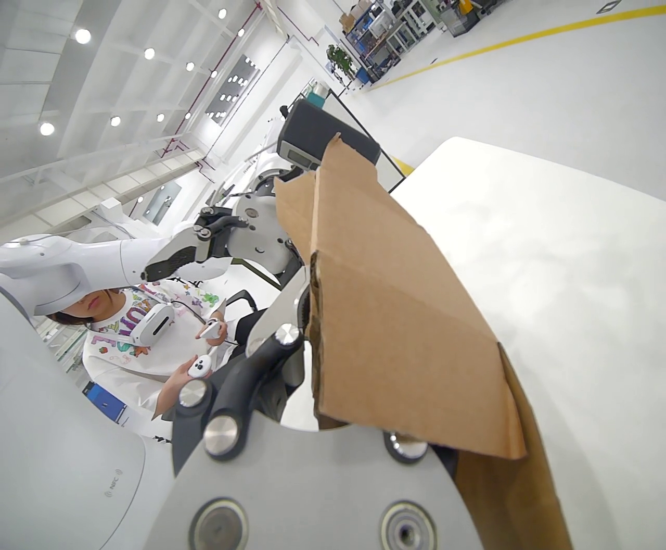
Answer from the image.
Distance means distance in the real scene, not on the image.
point (83, 412) to point (86, 104) straight line: 5.59 m.
point (282, 75) to point (507, 95) straight line: 4.77 m.
point (205, 450) to point (495, 73) straight line: 2.24 m.
